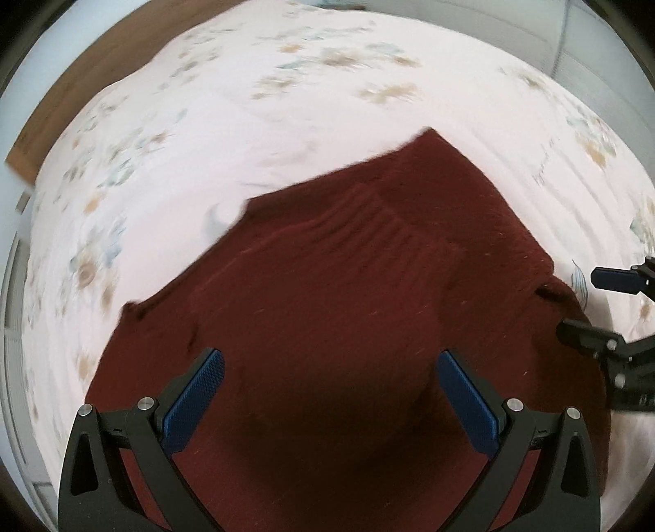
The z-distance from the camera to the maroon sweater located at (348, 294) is 6.2 inches.
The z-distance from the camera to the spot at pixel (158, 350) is 6.9 inches.
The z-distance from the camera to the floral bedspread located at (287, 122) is 10.4 inches.
